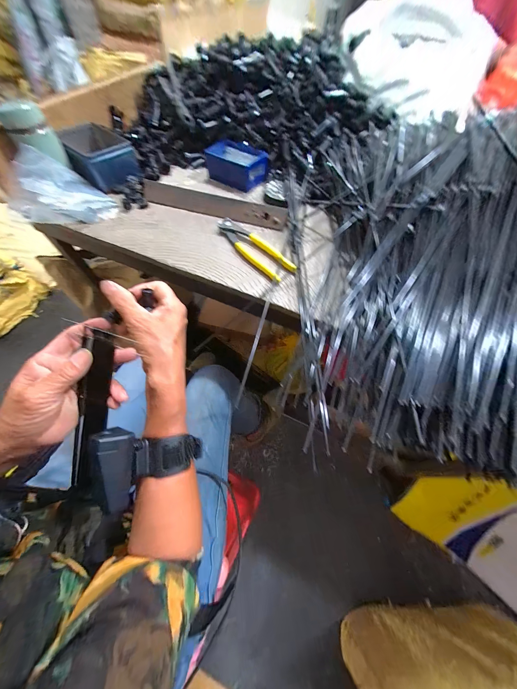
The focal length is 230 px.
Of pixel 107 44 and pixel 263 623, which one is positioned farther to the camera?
pixel 107 44

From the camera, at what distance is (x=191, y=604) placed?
198 mm

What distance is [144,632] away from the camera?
0.154 metres

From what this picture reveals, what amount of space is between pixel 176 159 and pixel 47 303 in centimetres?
125.6

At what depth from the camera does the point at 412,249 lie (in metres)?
0.281

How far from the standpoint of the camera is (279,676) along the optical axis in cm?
69.3

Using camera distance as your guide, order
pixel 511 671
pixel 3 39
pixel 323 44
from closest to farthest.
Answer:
pixel 511 671, pixel 323 44, pixel 3 39

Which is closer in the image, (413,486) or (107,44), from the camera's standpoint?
(413,486)

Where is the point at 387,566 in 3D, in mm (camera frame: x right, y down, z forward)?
(454, 782, 801)

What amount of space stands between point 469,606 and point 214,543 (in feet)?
3.064

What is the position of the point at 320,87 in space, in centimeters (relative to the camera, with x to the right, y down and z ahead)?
(14.0, -58.0, 51.4)

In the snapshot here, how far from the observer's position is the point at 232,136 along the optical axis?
503mm

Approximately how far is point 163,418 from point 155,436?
0.020 metres

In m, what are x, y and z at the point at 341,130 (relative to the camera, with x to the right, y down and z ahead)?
(0.188, -0.487, 0.518)

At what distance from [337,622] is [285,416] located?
668mm

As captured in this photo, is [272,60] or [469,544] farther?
[469,544]

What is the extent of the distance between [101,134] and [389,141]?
23.55 inches

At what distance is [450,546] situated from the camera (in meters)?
0.805

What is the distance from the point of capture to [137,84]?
1.728 ft

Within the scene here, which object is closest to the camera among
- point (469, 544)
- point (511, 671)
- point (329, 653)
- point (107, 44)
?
point (511, 671)

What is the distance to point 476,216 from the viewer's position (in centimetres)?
27.4

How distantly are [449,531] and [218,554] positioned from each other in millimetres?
925

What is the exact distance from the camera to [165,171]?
501mm
